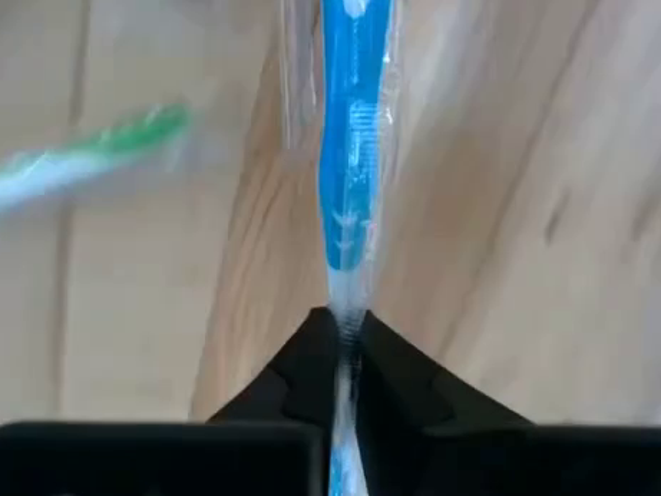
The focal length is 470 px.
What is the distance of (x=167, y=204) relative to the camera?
12.8cm

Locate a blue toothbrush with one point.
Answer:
(350, 159)

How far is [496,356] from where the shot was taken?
16.1cm

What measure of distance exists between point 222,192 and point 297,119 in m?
0.029

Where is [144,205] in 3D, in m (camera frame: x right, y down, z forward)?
(-0.053, -0.012, 0.128)

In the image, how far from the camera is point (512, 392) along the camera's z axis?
16.8cm

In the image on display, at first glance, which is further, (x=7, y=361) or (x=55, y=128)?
(x=7, y=361)

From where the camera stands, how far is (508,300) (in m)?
0.153

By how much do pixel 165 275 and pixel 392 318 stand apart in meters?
0.072

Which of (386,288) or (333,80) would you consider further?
(386,288)

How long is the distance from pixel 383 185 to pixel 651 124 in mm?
76

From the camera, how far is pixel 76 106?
0.115m

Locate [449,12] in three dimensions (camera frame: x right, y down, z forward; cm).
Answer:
(2.9, -5.9, 11.8)

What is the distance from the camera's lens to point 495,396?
6.60 inches

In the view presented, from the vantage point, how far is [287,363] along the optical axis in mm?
76

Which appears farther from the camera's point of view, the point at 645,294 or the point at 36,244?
the point at 645,294

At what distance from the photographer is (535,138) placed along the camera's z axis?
133 millimetres

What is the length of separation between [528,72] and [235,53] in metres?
0.076
